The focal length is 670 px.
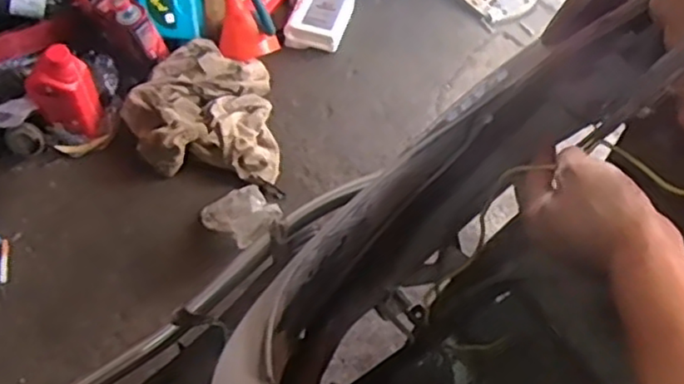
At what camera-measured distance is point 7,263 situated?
1.124 meters

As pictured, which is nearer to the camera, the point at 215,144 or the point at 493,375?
the point at 493,375

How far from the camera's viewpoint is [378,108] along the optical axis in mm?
1363

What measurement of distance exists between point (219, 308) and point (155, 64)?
75.4 centimetres

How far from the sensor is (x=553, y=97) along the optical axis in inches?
21.83

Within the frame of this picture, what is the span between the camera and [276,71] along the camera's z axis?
1.378m

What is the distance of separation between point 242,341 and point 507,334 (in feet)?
1.518

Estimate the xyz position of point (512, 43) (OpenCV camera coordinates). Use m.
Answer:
(0.378, -0.330, 1.477)

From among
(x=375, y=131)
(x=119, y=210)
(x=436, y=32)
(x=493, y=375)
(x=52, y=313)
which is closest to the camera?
(x=493, y=375)

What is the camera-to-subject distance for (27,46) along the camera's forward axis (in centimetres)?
128.6

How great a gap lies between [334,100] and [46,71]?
53.6cm

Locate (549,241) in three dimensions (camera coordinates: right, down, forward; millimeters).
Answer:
(140, 33, 448)

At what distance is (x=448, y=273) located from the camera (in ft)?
2.015

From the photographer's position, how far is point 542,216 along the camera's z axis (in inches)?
17.16

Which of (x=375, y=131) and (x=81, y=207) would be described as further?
(x=375, y=131)

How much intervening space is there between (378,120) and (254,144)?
0.267 meters

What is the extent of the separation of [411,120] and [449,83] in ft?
0.432

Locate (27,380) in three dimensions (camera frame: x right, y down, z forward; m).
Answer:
(-0.469, 0.281, 0.991)

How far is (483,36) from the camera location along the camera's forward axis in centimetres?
148.3

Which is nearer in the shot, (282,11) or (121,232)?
(121,232)

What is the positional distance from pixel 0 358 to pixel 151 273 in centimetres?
25.6

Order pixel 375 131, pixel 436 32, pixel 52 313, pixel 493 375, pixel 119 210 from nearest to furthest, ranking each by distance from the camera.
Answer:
pixel 493 375 < pixel 52 313 < pixel 119 210 < pixel 375 131 < pixel 436 32

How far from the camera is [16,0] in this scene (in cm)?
125.4
